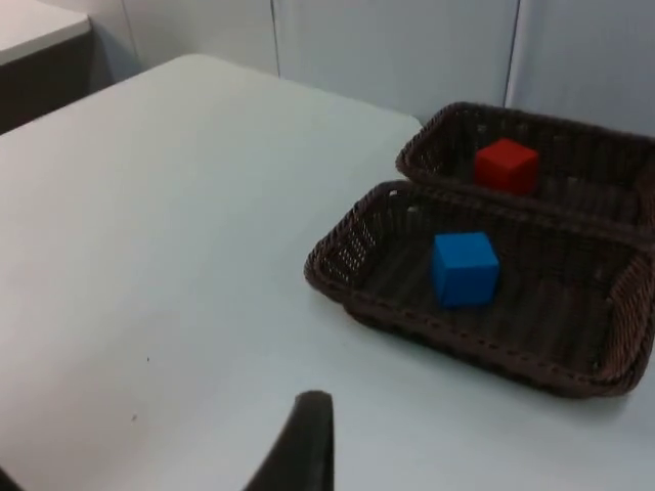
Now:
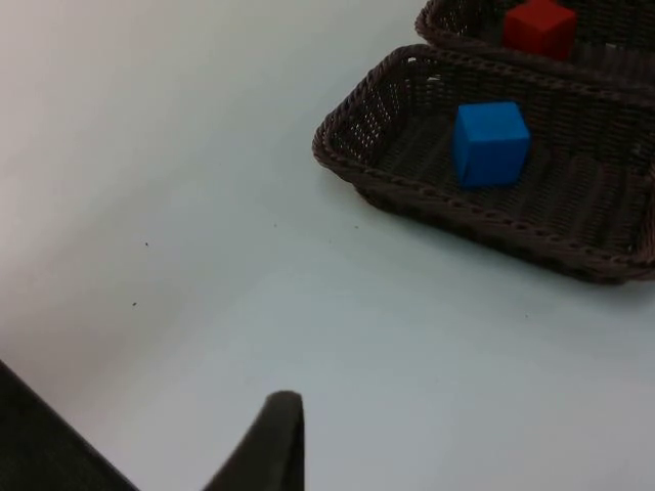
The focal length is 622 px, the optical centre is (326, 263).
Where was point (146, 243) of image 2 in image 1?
[148, 359]
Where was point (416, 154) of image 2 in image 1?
[398, 277]
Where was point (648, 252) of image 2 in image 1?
[610, 369]
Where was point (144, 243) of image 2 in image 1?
[146, 359]
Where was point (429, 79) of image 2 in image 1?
[409, 209]
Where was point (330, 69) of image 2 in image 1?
[320, 197]
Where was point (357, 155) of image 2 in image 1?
[345, 278]
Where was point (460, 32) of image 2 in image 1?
[436, 168]
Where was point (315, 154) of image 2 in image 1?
[306, 278]
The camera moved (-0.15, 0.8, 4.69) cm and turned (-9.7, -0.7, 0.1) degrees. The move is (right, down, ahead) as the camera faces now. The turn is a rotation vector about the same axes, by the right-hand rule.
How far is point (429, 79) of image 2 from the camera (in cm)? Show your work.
Same point in image 1: (409, 209)
Lens distortion: small
With the camera's turn undone = (409, 209) rotated by (9.7, 0.7, -0.1) degrees = (419, 100)
Disparity in y = 100 - 79 = 21 px
Pixels from centre = 100 - 263 = -163 px
Depth = (focal length * move down - pixels from centre * move ahead) / disparity = (622 * 0.8 - (-163) * 4.69) / 21 = (497.6 - (-764.47)) / 21 = 1262.07 / 21 = 60.1 cm
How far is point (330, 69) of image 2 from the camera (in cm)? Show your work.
Same point in image 1: (320, 197)
Lens distortion: small
With the camera's turn undone = (320, 197) rotated by (9.7, 0.7, -0.1) degrees = (327, 88)
Disparity in y = 88 - 69 = 19 px
Pixels from centre = 88 - 263 = -175 px
Depth = (focal length * move down - pixels from centre * move ahead) / disparity = (622 * 0.8 - (-175) * 4.69) / 19 = (497.6 - (-820.75)) / 19 = 1318.35 / 19 = 69.4 cm
